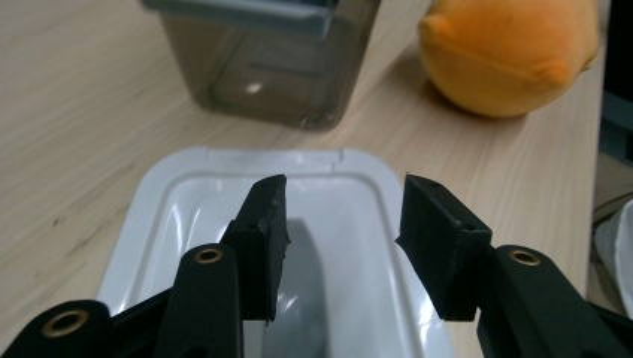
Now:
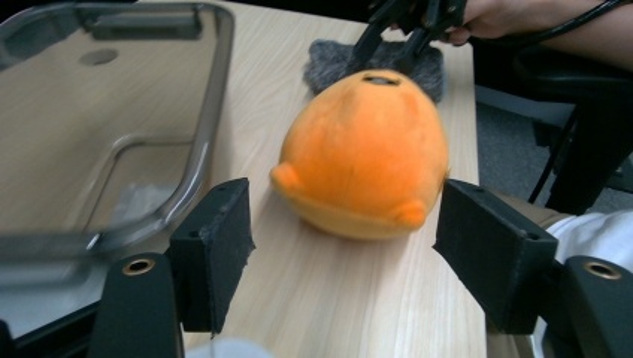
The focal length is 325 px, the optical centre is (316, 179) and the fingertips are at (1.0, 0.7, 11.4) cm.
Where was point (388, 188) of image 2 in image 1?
[542, 42]
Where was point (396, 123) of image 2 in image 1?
out of view
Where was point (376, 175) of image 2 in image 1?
[534, 25]
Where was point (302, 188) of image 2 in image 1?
[451, 34]
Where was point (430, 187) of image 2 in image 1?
[578, 56]
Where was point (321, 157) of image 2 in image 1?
[479, 6]
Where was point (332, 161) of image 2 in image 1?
[491, 9]
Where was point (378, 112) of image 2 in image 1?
out of view
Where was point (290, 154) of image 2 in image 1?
[443, 6]
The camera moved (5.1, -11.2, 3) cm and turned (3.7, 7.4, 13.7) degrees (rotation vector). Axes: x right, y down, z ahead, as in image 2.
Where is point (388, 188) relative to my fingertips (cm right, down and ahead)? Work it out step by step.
In image 1: (542, 42)
Lens distortion: small
With the camera's turn undone = (542, 42) rotated by (-3.7, -7.4, -13.7) degrees = (448, 35)
Shift in y = 35 - 188 = -153 px
Pixels from centre = 35 - 179 = -144 px
Depth = (focal length × move down - pixels from centre × move ahead) / shift = (325 × (-11.2) - (-144) × 3) / (-153) = (-3640 - (-432)) / (-153) = -3208 / (-153) = 21.0 cm
Right of the camera = (x - centre x) × depth / focal length = (388 - 316) × 21.0 / 325 = 4.7 cm
Down from the camera = (y - centre y) × depth / focal length = (188 - 179) × 21.0 / 325 = 0.6 cm
From the fingertips = (right, down, depth) - fingertips = (4.7, 0.6, 21.0) - (1.0, 0.7, 11.4) = (3.7, -0.1, 9.6) cm
Would the fingertips close on that exact spot? no
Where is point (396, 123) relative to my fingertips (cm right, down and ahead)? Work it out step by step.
In image 1: out of view, so can't triangulate
Depth by eye ≈ 21.6 cm
Right of the camera = (x - centre x) × depth / focal length = (396 - 316) × 21.6 / 325 = 5.3 cm
Down from the camera = (y - centre y) × depth / focal length = (123 - 179) × 21.6 / 325 = -3.7 cm
From the fingertips = (right, down, depth) - fingertips = (5.3, -3.7, 21.6) - (1.0, 0.7, 11.4) = (4.3, -4.4, 10.2) cm
Would the fingertips close on that exact spot? no
